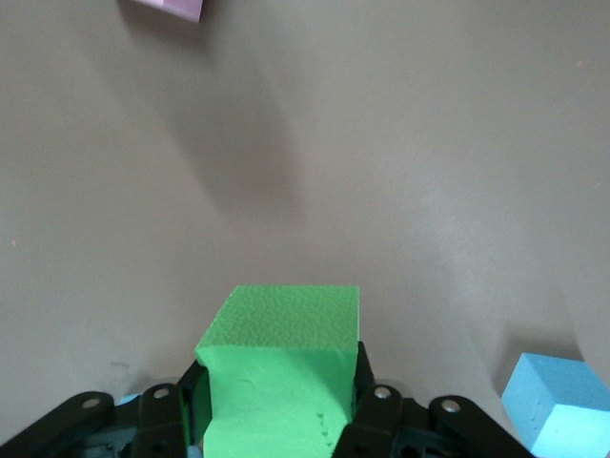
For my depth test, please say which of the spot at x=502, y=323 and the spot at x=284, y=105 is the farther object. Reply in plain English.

Seen from the camera, of the spot at x=502, y=323 and the spot at x=284, y=105 the further one is the spot at x=502, y=323.

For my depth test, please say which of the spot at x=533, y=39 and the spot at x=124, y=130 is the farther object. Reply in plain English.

Seen from the camera, of the spot at x=533, y=39 and the spot at x=124, y=130 the further one is the spot at x=124, y=130.

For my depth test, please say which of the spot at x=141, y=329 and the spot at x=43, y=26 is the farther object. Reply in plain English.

Seen from the camera, of the spot at x=141, y=329 and the spot at x=43, y=26 the further one is the spot at x=141, y=329.

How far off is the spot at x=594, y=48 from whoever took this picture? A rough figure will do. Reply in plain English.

The camera sees the spot at x=594, y=48 at a depth of 24 centimetres.

